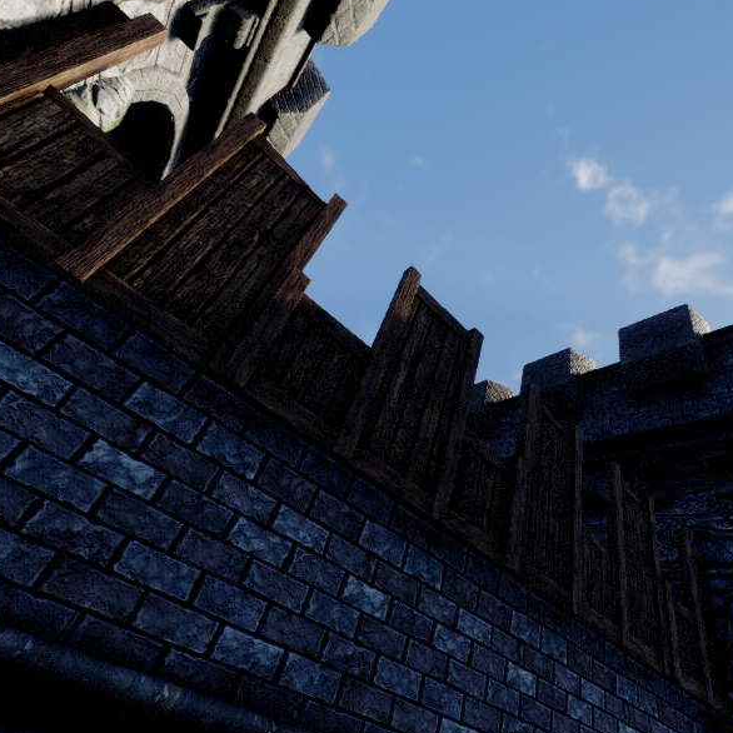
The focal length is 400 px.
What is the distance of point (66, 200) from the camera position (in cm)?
236

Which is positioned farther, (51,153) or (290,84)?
(290,84)

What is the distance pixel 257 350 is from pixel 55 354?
111 cm

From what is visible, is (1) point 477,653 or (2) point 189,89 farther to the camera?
(2) point 189,89

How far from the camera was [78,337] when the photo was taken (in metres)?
2.36

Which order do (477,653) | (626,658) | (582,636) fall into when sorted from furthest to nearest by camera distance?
(626,658) → (582,636) → (477,653)

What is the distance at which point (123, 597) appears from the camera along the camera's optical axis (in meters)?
2.05

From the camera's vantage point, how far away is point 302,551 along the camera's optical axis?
2710 millimetres

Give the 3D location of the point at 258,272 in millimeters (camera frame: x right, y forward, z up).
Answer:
(-807, 3009, 699)

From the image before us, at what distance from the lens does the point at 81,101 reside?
10.9 ft

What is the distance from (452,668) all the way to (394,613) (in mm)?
721

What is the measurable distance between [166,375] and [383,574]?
2.14 m

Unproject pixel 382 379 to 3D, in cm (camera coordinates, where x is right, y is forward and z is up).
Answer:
(13, 340, -12)

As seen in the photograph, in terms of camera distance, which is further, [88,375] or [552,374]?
[552,374]

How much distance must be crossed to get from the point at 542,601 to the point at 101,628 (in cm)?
390

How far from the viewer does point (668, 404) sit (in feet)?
25.9

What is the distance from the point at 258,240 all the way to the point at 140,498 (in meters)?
1.97

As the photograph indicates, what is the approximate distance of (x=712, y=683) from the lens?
5107 millimetres

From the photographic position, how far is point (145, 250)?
2.54m

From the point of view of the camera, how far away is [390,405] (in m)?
3.35

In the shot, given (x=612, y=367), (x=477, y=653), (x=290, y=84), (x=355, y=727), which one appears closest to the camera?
(x=355, y=727)

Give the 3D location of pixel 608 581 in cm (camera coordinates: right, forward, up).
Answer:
(273, 444, -243)

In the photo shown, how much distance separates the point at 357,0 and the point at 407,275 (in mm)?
4102
